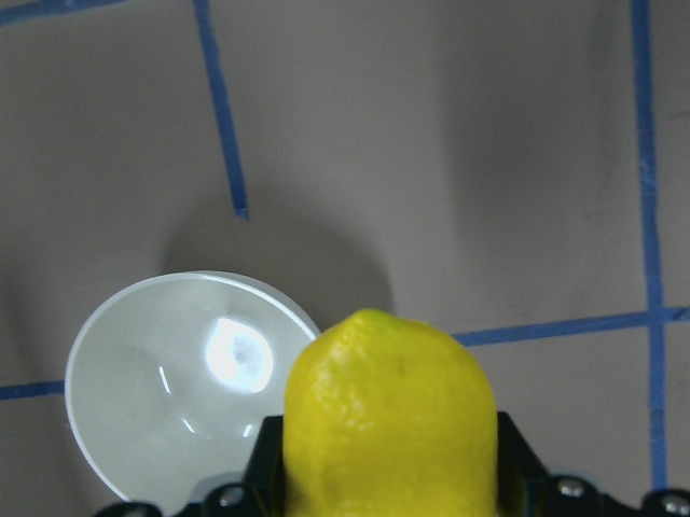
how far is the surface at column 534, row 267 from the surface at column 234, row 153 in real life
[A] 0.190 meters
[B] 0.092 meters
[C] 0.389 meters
[A] 0.190 meters
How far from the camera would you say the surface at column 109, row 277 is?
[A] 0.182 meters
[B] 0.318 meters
[B] 0.318 meters
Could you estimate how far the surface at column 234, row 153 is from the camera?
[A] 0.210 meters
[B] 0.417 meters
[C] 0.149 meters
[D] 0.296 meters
[D] 0.296 meters
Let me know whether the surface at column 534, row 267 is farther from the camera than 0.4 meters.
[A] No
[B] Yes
[A] No
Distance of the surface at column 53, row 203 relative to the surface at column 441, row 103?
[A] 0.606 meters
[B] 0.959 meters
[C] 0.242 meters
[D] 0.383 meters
[C] 0.242 meters
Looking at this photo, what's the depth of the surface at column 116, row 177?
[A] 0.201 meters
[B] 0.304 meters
[B] 0.304 meters
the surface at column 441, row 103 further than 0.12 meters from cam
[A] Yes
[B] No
[A] Yes
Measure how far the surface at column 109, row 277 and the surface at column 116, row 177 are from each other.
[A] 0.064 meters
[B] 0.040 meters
[A] 0.064 meters
